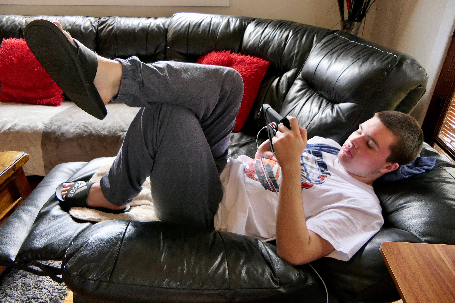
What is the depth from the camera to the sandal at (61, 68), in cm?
86.3
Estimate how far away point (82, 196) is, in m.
1.058
